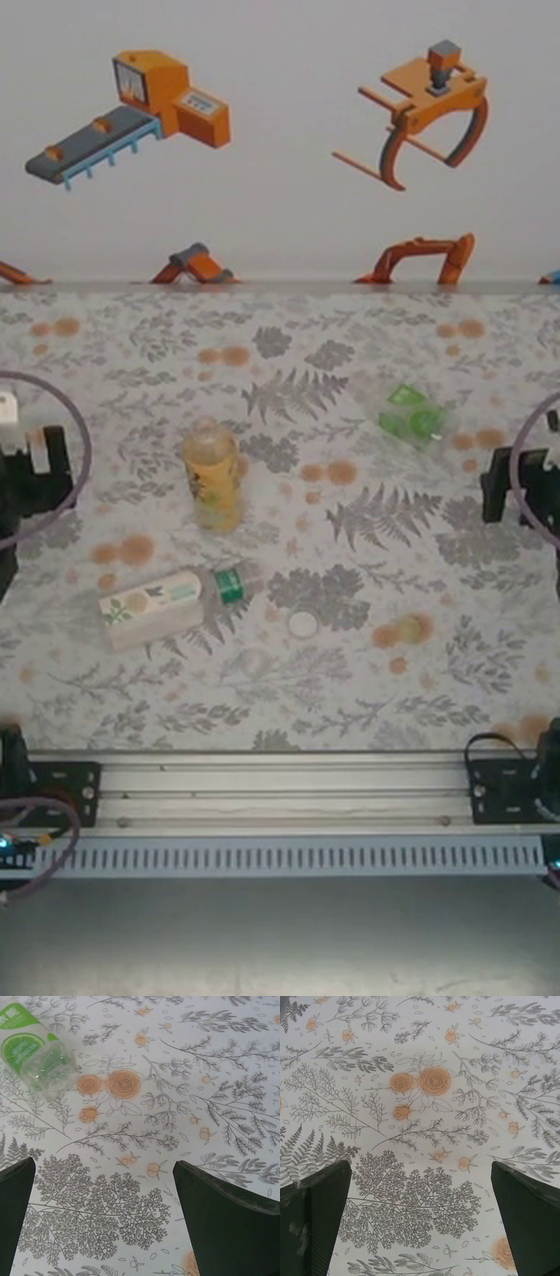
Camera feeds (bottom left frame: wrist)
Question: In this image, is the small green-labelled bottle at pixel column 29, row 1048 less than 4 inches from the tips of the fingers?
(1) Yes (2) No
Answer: 2

